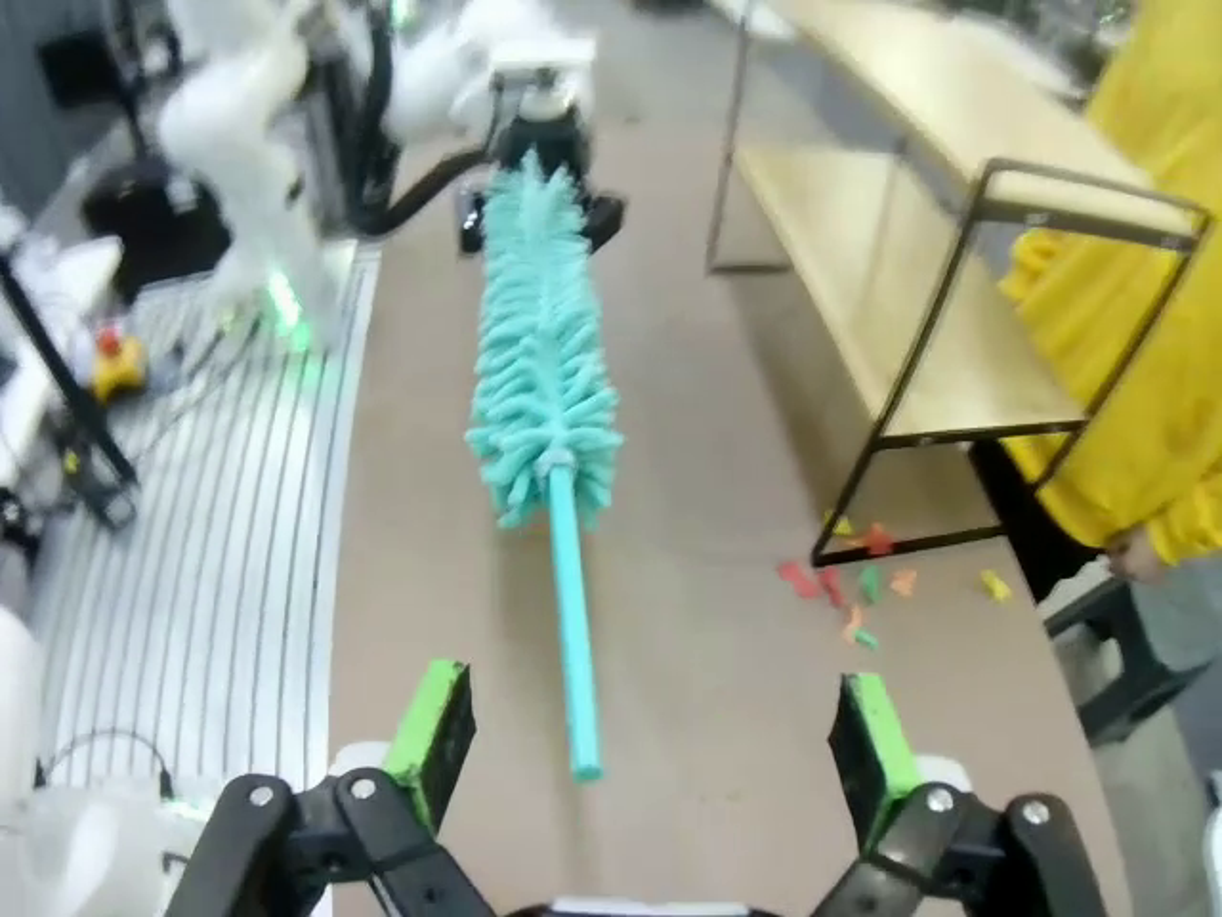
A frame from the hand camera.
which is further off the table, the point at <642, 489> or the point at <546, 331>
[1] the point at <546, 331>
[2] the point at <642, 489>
1
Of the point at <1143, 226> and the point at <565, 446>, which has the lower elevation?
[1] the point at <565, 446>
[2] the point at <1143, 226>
1
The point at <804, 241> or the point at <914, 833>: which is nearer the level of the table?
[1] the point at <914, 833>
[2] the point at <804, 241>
2
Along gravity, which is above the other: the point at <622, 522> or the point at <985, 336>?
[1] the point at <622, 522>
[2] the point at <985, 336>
2
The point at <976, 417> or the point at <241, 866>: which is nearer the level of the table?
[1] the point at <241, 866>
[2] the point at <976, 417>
2
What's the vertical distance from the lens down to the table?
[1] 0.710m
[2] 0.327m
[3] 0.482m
3
